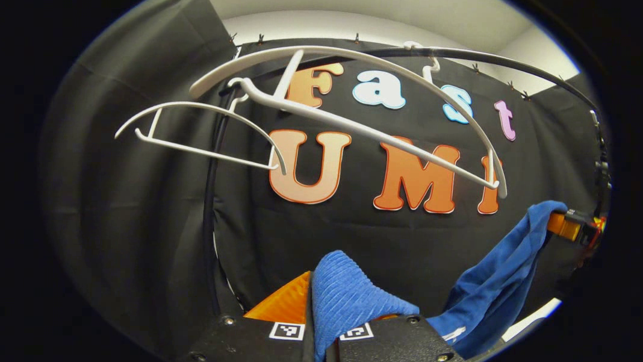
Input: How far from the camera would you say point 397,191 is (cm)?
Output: 69.5 centimetres.
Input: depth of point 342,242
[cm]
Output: 71.8 centimetres.
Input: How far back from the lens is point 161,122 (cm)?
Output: 43.4 centimetres.
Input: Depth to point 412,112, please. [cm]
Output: 68.9 centimetres.
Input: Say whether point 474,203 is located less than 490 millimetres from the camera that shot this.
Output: No.
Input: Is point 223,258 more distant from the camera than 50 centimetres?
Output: Yes.
